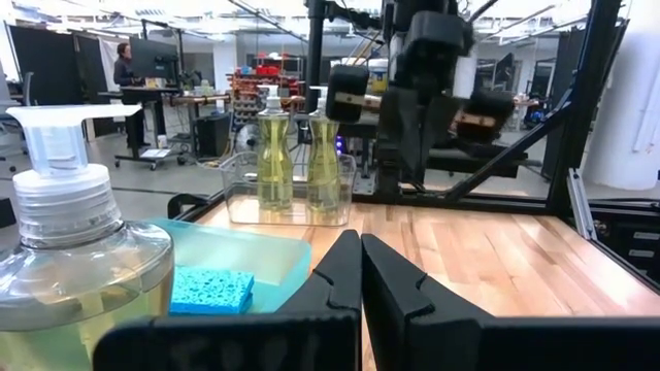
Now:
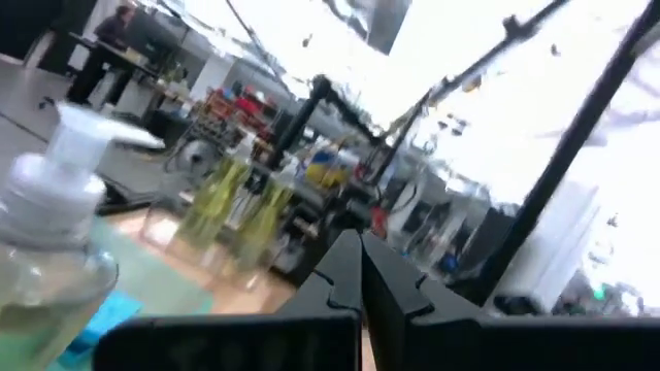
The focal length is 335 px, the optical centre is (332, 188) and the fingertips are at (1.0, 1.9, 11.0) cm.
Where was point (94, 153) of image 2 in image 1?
[75, 143]
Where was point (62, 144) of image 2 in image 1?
[40, 147]
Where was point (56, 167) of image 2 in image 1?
[49, 169]
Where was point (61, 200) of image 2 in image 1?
[72, 194]
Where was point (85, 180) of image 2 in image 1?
[84, 170]
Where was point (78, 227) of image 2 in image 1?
[107, 213]
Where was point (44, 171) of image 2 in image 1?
[43, 177]
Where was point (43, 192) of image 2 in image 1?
[52, 193]
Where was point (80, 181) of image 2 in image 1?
[81, 172]
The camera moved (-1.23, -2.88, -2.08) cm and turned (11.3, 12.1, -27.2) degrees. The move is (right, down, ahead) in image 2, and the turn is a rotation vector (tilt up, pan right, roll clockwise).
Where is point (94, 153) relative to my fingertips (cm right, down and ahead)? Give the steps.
Same point in image 1: (75, 143)
Lens distortion: small
Corrected for the turn = (75, 143) rotated by (-11.3, -12.1, 27.2) degrees = (4, 57)
Parallax in y = 57 - 153 = -96 px
Pixels from centre = 57 - 188 = -131 px
Depth = (focal length * move down - pixels from centre * move ahead) / parallax = (335 * (-2.88) - (-131) * (-2.08)) / (-96) = (-964.8 - 272.48) / (-96) = -1237.28 / (-96) = 12.9 cm
Right of the camera = (x - centre x) * depth / focal length = (94 - 332) * 12.9 / 335 = -9.2 cm
Down from the camera = (y - centre y) * depth / focal length = (153 - 188) * 12.9 / 335 = -1.3 cm
From the fingertips = (right, down, depth) - fingertips = (-9.2, -1.3, 12.9) - (1.0, 1.9, 11.0) = (-10.2, -3.2, 1.9) cm
Between the fingers? no
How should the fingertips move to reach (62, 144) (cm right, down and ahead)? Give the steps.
Same point in image 1: (40, 147)
Lens distortion: small
Corrected for the turn = (40, 147) rotated by (-11.3, -12.1, 27.2) degrees = (-41, 39)
Parallax in y = 39 - 144 = -105 px
Pixels from centre = 39 - 188 = -149 px
Depth = (focal length * move down - pixels from centre * move ahead) / parallax = (335 * (-2.88) - (-149) * (-2.08)) / (-105) = (-964.8 - 309.92) / (-105) = -1274.72 / (-105) = 12.1 cm
Right of the camera ~ -9.9 cm
Down from the camera ~ -1.6 cm
From the fingertips = (right, down, depth) - fingertips = (-9.9, -1.6, 12.1) - (1.0, 1.9, 11.0) = (-10.9, -3.5, 1.1) cm
Between the fingers? no
